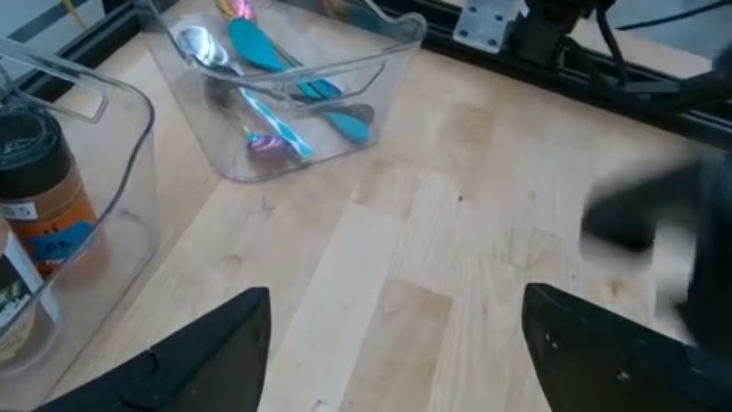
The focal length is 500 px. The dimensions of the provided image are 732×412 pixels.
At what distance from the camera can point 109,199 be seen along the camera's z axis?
0.342 meters

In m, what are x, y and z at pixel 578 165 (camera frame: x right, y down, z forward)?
(0.189, -0.036, 0.450)

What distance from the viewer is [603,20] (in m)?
0.467

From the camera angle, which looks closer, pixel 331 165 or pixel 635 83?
pixel 331 165

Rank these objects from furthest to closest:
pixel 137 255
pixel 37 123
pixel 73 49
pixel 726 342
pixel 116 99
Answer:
pixel 73 49, pixel 137 255, pixel 116 99, pixel 37 123, pixel 726 342

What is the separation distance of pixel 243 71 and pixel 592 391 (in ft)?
1.396

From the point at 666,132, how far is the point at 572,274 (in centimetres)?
22.9

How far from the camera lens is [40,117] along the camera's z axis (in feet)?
0.792

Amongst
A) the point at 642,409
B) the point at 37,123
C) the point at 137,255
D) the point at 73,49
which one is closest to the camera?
the point at 642,409

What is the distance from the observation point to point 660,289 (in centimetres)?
37.7

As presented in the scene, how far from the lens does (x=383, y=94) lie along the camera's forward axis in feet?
1.256

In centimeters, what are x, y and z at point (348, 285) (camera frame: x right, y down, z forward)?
(-1.2, 5.3, 33.4)

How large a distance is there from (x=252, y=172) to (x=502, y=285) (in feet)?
0.652

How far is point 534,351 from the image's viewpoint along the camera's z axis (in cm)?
10.1

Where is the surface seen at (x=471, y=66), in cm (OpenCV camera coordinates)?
(10.8, -14.3, 51.8)

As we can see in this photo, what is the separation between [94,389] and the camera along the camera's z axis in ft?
0.200

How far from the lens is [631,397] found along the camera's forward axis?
7.2 cm

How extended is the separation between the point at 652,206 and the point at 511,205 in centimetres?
25.4

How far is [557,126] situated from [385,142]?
17.5cm

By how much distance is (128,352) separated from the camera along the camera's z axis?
28.0 cm

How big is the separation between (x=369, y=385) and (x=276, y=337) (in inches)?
2.50

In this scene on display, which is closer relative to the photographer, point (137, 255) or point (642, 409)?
point (642, 409)
